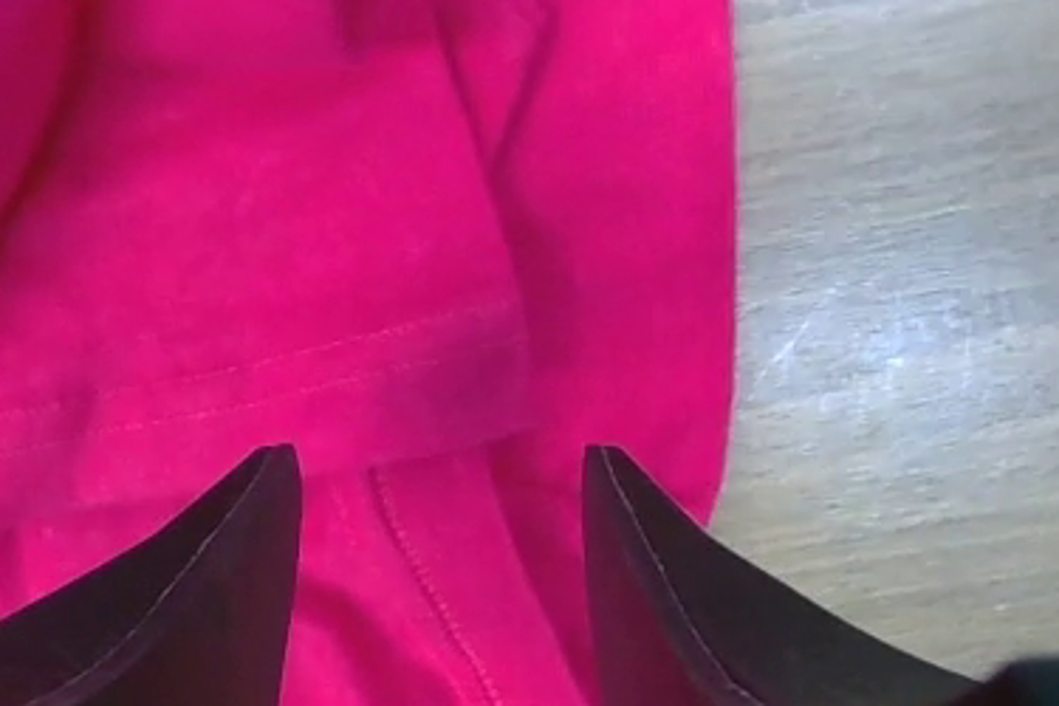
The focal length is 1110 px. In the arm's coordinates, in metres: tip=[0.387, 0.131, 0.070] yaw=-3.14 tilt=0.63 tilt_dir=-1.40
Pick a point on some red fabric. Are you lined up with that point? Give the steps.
Red fabric: at (139, 66)
Going straight down, the gripper lands at: (479, 373)
Error right in the picture ≈ -0.051 m
Error up in the picture ≈ 0.053 m
Picture right, in the arm's axes = (cos(yaw), sin(yaw)) = (cos(-3.14), sin(-3.14)) = (-1.000, -0.002)
Picture up, in the arm's axes = (-sin(yaw), cos(yaw)) = (0.002, -1.000)
Move = error right × picture right + error up × picture up = -0.051 × (-1.000, -0.002) + 0.053 × (0.002, -1.000) = (0.051, -0.053) m
New position = tip + move = (0.387, 0.131) + (0.051, -0.053) = (0.438, 0.078) m
Length of the move = √(0.051² + (-0.053)²) = 0.074 m
Lined up (within 0.02 m)? 0.074 ≥ 0.02, so no
